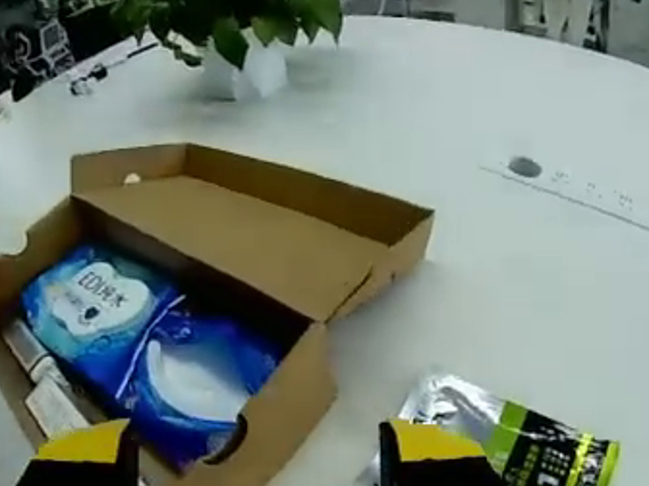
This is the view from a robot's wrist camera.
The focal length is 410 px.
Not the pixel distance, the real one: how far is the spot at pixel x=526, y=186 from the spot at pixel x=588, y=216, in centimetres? approximately 7.7 centimetres
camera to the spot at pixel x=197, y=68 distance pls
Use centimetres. approximately 84.2 centimetres
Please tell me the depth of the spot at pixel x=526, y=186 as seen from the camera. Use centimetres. approximately 39.5 centimetres
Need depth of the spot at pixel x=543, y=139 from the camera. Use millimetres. approximately 455 millimetres
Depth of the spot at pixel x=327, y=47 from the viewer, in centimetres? approximately 80.5 centimetres
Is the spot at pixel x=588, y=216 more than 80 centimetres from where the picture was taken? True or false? false
